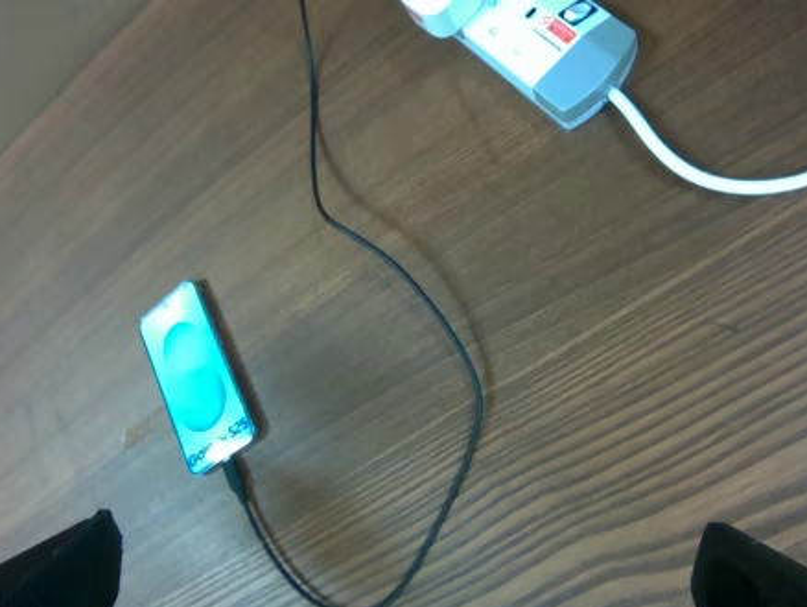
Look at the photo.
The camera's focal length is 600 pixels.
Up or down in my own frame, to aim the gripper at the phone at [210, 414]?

down

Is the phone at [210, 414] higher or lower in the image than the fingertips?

higher

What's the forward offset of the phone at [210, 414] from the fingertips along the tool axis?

31.3 cm

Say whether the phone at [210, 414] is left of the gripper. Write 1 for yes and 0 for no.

1

